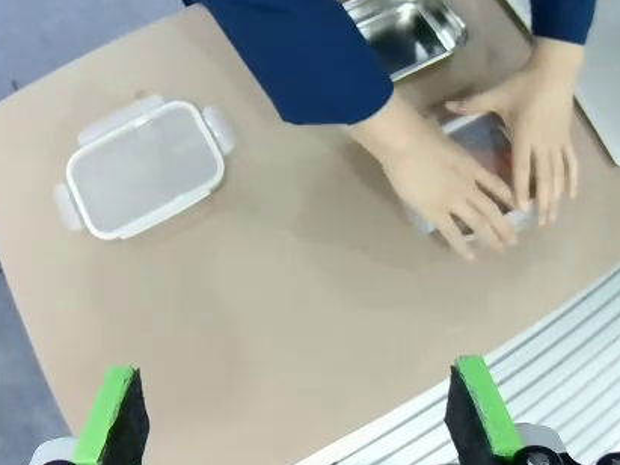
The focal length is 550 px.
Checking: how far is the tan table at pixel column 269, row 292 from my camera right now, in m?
I'd estimate 0.637 metres.

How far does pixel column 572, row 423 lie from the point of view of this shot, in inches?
It's roughly 29.7 inches from the lens.

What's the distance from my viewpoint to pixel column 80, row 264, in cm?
Close to 63.1 centimetres.

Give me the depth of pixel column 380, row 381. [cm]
Looks like 62.2 centimetres.

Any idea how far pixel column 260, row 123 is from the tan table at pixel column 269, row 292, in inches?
Looks like 8.4 inches.

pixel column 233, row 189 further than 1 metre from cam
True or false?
false

